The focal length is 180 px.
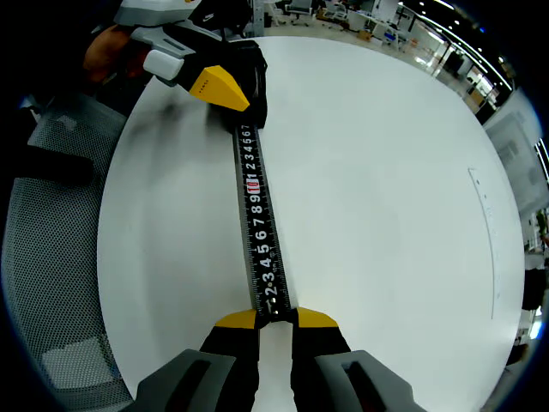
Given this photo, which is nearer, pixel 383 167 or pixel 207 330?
pixel 207 330

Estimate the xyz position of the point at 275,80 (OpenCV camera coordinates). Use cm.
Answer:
(-0.2, -19.9, 20.4)

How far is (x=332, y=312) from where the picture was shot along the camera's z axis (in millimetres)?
127

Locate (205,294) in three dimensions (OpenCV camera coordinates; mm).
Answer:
(-57, 60, 128)

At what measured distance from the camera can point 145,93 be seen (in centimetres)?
21.4

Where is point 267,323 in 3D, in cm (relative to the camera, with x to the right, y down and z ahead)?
(-0.6, 6.7, 10.4)

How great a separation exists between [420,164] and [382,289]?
0.556 feet

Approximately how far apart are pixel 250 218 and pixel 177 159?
11.2 cm

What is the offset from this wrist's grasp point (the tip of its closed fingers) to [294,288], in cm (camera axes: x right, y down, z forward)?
(1.0, -0.8, 0.7)

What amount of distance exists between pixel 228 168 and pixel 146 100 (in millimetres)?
248

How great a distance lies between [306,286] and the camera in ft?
0.437

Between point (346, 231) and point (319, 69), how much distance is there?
275 millimetres

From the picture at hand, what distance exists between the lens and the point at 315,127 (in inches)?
6.98

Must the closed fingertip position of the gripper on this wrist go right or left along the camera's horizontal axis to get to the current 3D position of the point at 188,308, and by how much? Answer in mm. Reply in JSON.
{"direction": "left", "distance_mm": 77}

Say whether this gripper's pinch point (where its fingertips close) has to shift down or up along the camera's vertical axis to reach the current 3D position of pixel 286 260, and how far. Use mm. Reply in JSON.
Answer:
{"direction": "up", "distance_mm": 30}

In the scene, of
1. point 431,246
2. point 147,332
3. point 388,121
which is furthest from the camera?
point 388,121

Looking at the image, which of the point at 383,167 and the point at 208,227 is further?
the point at 383,167

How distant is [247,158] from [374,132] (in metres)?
0.159

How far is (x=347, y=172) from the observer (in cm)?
16.2

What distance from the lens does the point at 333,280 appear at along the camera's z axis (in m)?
0.135

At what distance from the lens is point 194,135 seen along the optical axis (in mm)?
173

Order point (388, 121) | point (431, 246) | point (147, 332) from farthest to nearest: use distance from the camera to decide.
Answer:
1. point (388, 121)
2. point (431, 246)
3. point (147, 332)

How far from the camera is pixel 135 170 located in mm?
160

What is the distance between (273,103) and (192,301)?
8.87 inches

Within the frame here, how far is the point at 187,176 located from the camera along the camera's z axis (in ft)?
0.516

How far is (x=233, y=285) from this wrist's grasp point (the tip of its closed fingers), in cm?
3.9

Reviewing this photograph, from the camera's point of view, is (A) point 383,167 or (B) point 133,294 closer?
(B) point 133,294
